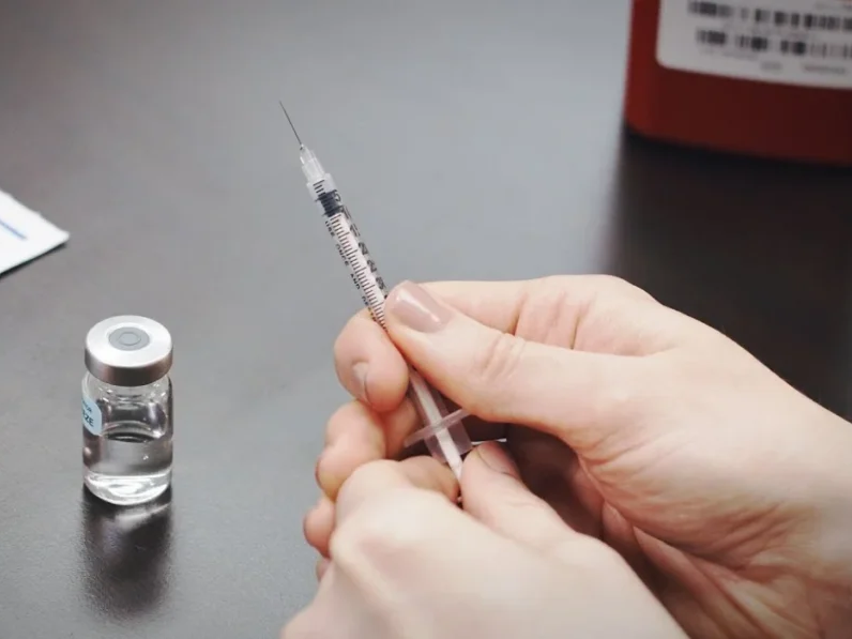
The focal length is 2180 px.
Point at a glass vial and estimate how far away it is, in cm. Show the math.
Location: (128, 410)
Endpoints: (126, 504), (128, 316)
Apparent span = √((128 - 126)² + (504 - 316)²) = 188 px
True span ≈ 4.4 cm
Depth = focal length · true span / apparent span = 2180 · 4.4 / 188 = 51.0 cm
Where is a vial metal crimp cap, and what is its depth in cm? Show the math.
Location: (128, 351)
Endpoints: (86, 350), (172, 351)
Apparent span = √((172 - 86)² + (351 - 350)²) = 86 px
True span ≈ 2.0 cm
Depth = focal length · true span / apparent span = 2180 · 2.0 / 86 = 50.7 cm
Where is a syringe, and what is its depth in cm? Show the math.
Location: (376, 293)
Endpoints: (280, 106), (461, 471)
Apparent span = √((461 - 280)² + (471 - 106)²) = 407 px
True span ≈ 9.5 cm
Depth = focal length · true span / apparent span = 2180 · 9.5 / 407 = 50.9 cm
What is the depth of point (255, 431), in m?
0.531
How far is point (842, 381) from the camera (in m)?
0.553
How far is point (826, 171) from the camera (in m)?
0.629
